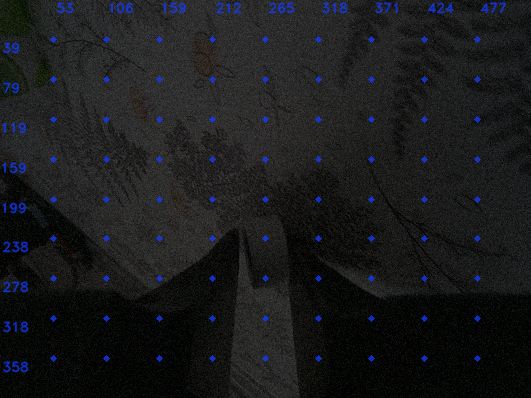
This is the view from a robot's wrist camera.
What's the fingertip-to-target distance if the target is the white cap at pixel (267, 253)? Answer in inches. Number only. 0.7
